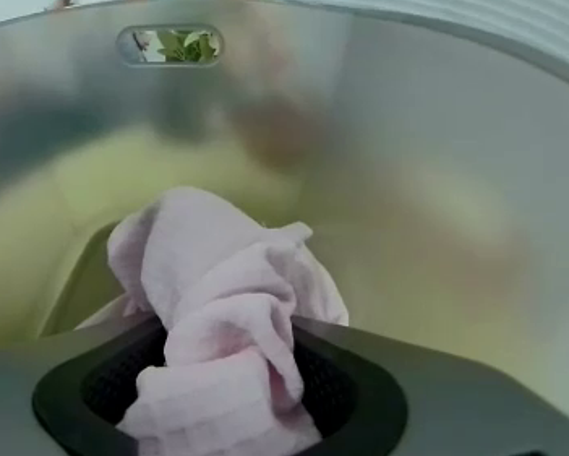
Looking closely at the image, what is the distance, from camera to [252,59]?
0.169 m

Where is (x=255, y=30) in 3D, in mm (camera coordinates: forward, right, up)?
(152, -15, 151)

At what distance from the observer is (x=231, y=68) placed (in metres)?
0.170

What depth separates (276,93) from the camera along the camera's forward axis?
0.196m

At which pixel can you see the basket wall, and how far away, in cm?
(446, 182), 15.1 cm

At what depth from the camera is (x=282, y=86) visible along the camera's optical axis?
7.58 inches

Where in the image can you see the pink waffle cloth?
(222,276)

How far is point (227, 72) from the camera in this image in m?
0.172

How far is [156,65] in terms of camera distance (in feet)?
0.499

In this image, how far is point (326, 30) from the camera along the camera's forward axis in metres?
0.161

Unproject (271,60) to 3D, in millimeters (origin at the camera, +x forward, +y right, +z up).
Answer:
(173, -5, 135)

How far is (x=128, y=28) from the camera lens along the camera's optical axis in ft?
0.405
